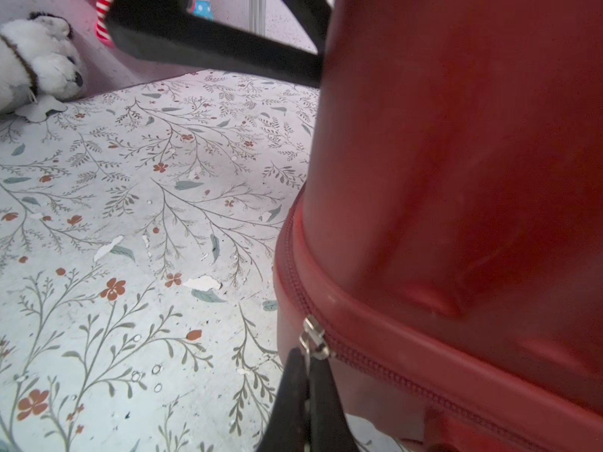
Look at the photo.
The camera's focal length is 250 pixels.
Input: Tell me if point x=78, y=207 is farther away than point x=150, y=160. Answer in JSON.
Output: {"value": false}
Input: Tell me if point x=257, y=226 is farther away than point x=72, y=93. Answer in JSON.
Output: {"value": false}
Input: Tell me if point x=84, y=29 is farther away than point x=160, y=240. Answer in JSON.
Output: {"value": true}
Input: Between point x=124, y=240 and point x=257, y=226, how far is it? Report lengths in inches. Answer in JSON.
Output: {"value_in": 5.0}
